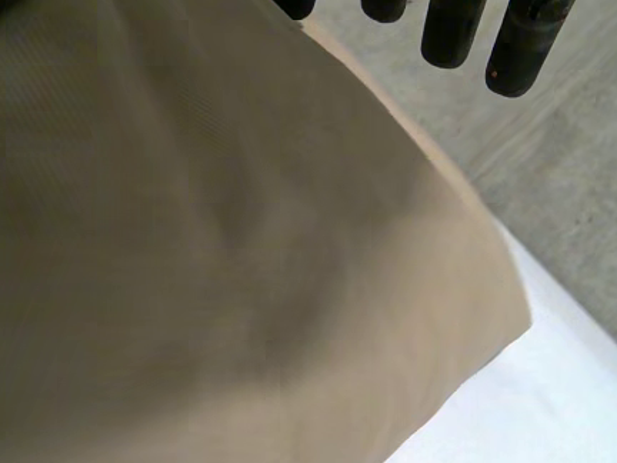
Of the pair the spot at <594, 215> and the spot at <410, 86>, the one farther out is the spot at <410, 86>.
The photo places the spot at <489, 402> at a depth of 22 cm.
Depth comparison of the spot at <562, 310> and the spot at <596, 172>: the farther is the spot at <596, 172>.
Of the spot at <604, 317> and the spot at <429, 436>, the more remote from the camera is the spot at <604, 317>.
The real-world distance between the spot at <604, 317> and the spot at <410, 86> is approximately 33 cm.
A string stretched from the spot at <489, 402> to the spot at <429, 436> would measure 6 cm.
